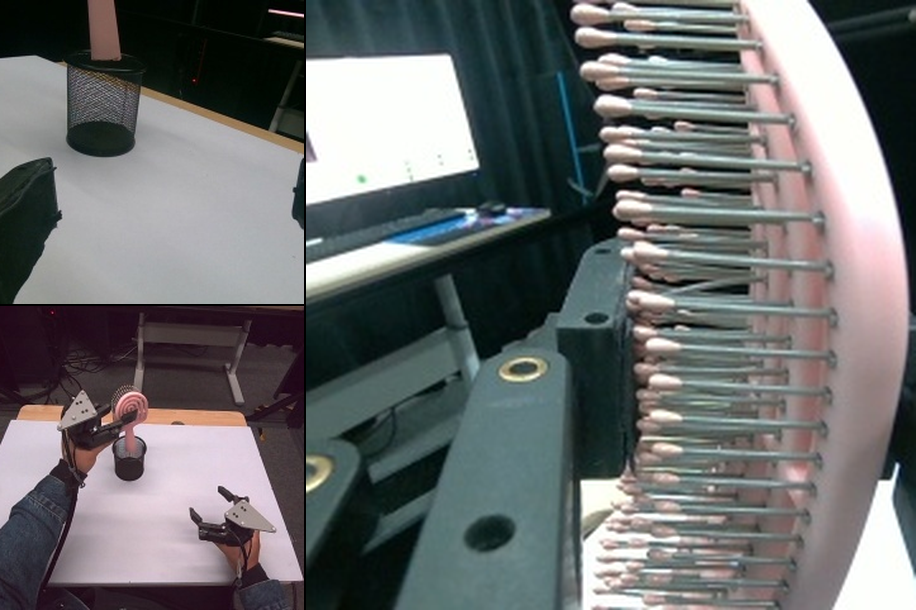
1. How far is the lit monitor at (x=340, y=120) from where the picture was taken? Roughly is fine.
approx. 1.5 m
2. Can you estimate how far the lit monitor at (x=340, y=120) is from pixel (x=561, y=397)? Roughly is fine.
approx. 1.7 m
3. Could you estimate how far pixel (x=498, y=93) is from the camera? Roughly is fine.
approx. 2.3 m
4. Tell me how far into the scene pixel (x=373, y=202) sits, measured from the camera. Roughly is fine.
approx. 1.7 m
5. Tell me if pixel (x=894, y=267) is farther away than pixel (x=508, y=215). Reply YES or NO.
NO
